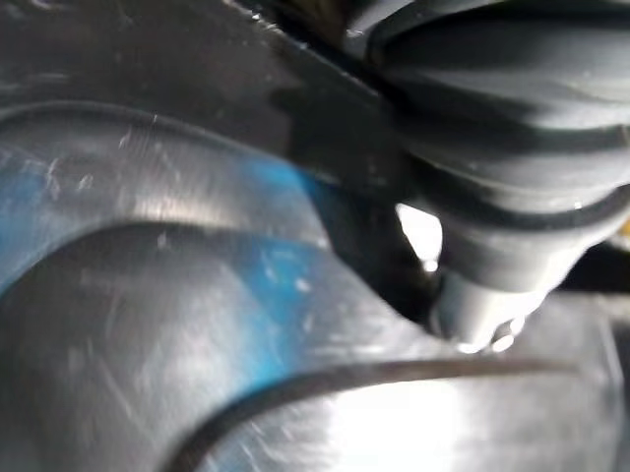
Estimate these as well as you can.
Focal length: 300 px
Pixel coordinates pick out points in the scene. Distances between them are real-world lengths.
Question: What is the distance between point (199, 161) and point (24, 240), measured point to point?
Answer: Straight line: 0.046m.

Question: Tell me how far into the scene point (199, 161) sits, measured from the camera.
Answer: I'd say 0.088m.

Question: Depth of point (68, 222) from the viewer?
Answer: 0.089m, roughly.

Question: How much distance separates the camera from point (226, 79)?
Answer: About 0.076m from the camera.

